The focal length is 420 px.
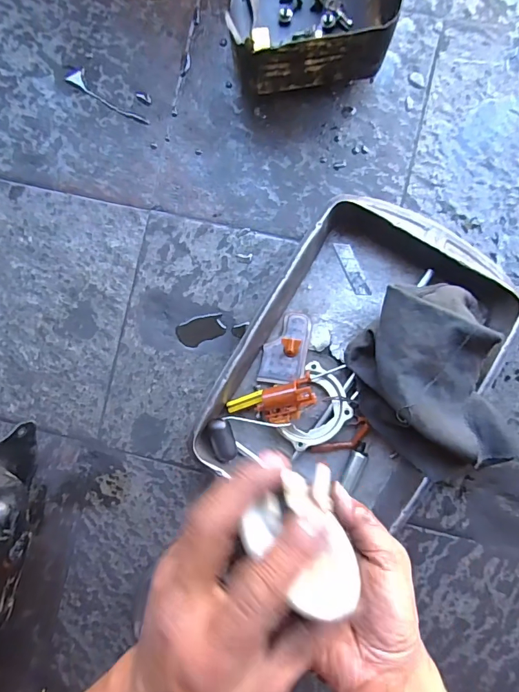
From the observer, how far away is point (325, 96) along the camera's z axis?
1.666ft

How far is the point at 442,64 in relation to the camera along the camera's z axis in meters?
0.503

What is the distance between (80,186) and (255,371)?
1.053 feet

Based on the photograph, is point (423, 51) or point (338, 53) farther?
point (423, 51)

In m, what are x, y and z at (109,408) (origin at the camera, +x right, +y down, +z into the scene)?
(-0.185, 0.077, 0.507)

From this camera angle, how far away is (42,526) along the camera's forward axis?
506mm

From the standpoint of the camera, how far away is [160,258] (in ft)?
1.679

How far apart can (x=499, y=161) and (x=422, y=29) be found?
0.185 meters

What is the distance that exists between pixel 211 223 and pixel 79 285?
7.20 inches

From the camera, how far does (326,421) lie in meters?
0.480

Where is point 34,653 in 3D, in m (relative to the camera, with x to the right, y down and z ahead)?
(-0.279, 0.380, 0.506)

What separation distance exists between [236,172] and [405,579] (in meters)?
0.452

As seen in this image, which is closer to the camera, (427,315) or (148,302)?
(427,315)

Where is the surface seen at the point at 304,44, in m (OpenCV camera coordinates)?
(0.045, -0.305, 0.425)

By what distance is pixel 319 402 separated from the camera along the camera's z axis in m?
0.486

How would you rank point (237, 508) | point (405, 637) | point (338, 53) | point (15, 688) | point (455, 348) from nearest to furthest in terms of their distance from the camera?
point (237, 508) → point (405, 637) → point (455, 348) → point (338, 53) → point (15, 688)

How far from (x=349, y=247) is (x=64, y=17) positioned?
1.529 feet

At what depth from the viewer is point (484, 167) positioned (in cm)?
49.6

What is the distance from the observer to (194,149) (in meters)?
0.514

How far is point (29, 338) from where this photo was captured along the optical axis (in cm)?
51.4

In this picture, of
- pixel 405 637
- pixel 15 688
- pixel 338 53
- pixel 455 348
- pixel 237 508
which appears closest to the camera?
pixel 237 508

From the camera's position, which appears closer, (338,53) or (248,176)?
(338,53)

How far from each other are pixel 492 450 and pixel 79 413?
46.7 centimetres
